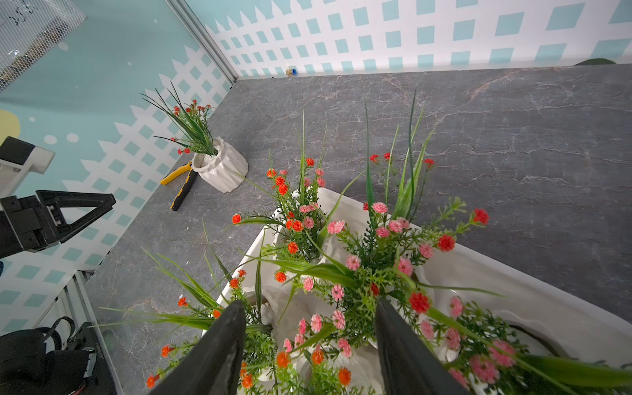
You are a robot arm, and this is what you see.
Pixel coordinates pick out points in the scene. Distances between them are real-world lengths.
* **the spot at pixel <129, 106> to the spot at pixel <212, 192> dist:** 359 mm.
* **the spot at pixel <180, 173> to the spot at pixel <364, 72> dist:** 548 mm.
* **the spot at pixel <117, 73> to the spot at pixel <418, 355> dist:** 812 mm.
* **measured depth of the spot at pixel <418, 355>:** 65 mm.
